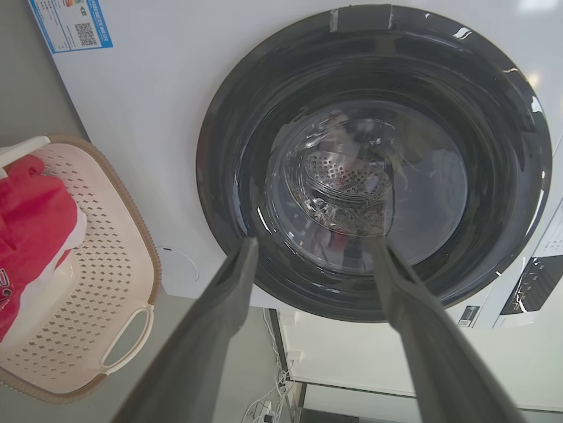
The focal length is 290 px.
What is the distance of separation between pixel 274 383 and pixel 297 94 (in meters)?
1.525

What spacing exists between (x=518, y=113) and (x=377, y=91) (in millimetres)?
155

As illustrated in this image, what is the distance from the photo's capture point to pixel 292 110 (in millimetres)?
359

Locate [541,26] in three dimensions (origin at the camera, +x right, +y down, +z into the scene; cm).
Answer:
(25.3, -18.2, 23.4)

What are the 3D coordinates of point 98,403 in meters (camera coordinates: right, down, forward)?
(-0.340, 0.357, 0.564)

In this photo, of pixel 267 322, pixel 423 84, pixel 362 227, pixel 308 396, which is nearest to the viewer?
pixel 423 84

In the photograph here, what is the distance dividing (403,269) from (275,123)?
323 mm

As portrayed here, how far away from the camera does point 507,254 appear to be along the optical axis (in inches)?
14.05

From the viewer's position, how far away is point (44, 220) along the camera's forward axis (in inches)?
14.42

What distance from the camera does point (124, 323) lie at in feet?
1.496

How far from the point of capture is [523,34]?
0.243 meters

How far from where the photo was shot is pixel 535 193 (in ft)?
0.999

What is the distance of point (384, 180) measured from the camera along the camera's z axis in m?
0.422

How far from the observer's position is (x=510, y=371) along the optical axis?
2.906 feet

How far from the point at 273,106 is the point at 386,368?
149.0 centimetres

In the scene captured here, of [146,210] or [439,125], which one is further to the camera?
[146,210]

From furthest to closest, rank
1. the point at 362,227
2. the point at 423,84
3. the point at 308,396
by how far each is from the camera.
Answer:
the point at 308,396 → the point at 362,227 → the point at 423,84

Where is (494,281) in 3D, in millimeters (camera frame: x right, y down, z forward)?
(344, 115, 422)

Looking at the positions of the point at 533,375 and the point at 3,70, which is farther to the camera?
the point at 533,375

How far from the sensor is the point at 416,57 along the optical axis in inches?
10.83

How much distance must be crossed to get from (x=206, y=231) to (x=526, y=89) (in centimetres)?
50.8

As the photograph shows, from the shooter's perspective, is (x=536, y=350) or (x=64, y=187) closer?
(x=64, y=187)

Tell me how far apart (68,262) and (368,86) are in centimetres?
51.4
